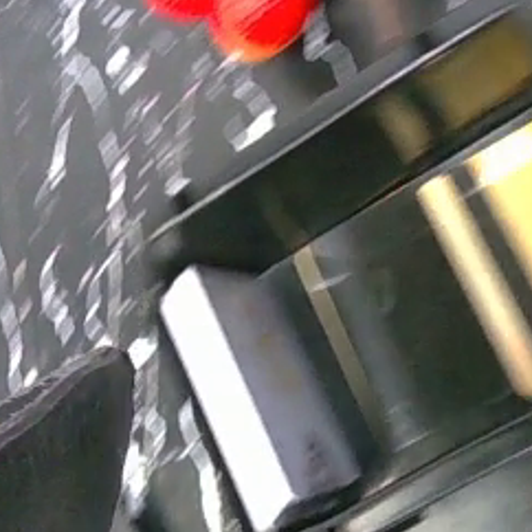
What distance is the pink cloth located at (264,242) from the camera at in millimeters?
I don't see any pink cloth in this image.
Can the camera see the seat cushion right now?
No
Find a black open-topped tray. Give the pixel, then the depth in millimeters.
(341,201), 310 mm
